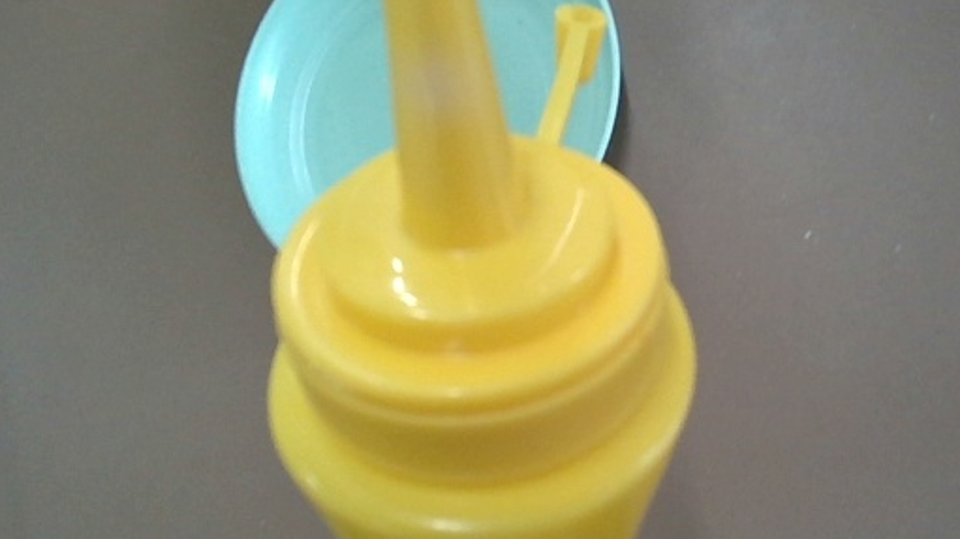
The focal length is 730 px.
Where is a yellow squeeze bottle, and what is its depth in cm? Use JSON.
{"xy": [483, 374], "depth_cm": 6.5}
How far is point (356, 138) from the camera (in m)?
0.371
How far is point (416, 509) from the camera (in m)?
0.069
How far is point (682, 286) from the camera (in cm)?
32.5
